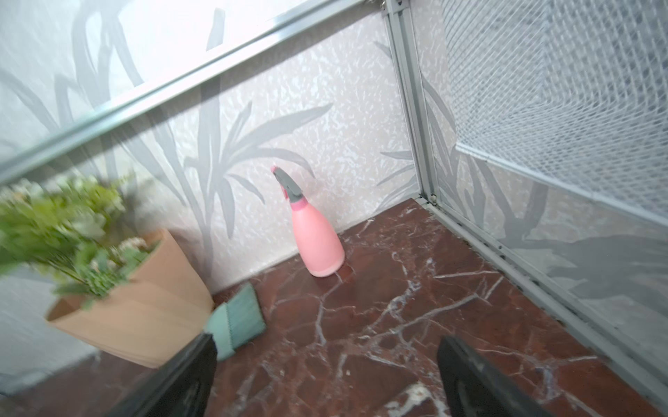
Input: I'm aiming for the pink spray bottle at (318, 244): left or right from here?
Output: left
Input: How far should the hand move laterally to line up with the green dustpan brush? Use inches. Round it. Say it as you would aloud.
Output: seven inches to the left
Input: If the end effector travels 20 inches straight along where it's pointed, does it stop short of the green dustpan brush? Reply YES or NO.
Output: NO
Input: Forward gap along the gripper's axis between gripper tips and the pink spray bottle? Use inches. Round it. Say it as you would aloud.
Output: twelve inches
